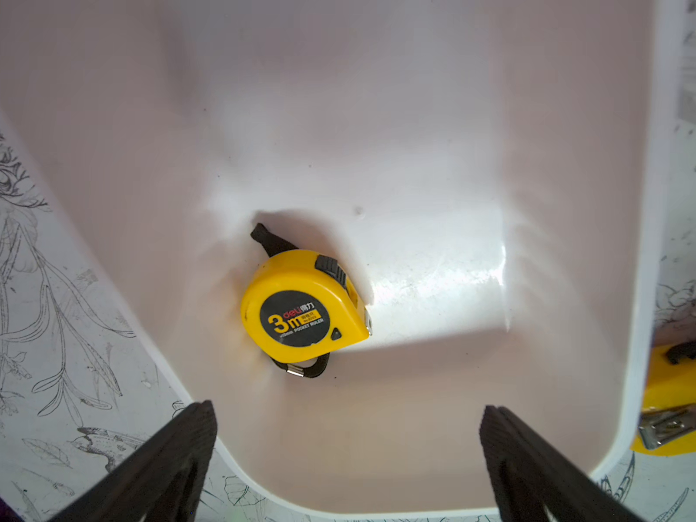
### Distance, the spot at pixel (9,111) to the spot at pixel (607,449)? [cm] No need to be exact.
roughly 22 cm

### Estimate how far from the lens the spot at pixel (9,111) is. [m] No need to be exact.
Estimated at 0.08 m.

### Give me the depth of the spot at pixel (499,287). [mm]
That's 154 mm.

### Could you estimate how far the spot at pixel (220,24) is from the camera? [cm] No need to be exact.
Estimated at 12 cm.

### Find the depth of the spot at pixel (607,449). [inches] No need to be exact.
Its depth is about 4 in.

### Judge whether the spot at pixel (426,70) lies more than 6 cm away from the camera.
Yes

